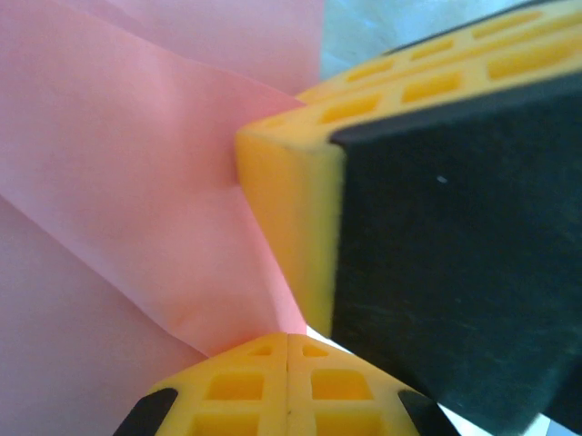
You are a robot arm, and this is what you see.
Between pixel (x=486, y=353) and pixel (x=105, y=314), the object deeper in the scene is pixel (x=105, y=314).
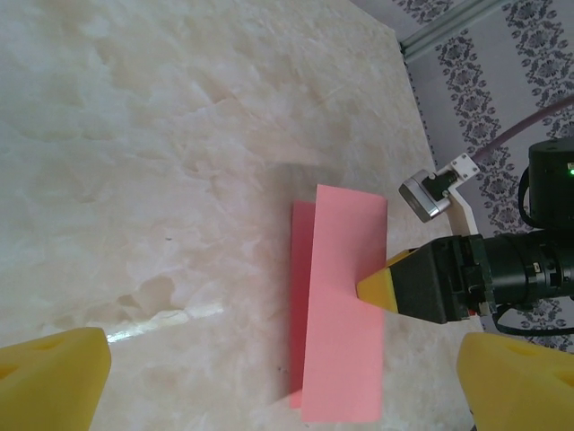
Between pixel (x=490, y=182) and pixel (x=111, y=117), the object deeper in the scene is pixel (x=490, y=182).
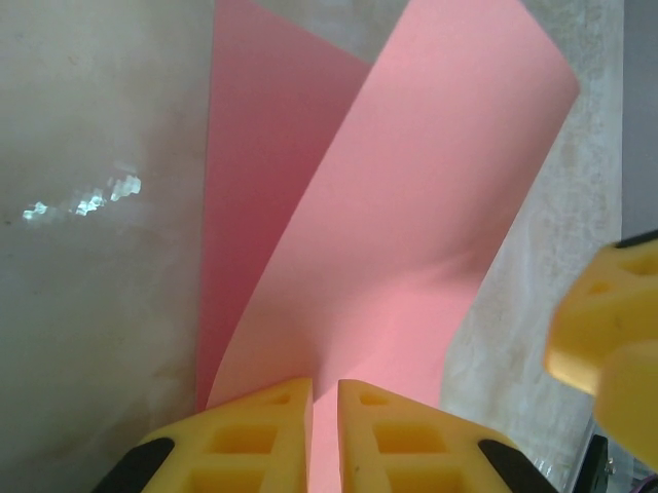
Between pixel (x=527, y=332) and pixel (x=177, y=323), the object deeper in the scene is pixel (x=527, y=332).
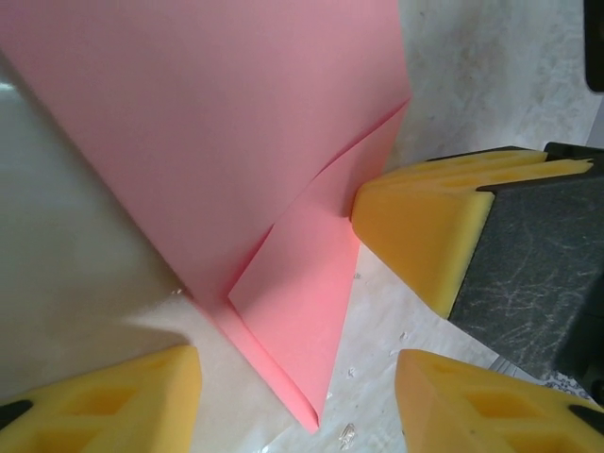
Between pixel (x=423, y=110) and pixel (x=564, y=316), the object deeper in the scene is pixel (x=423, y=110).
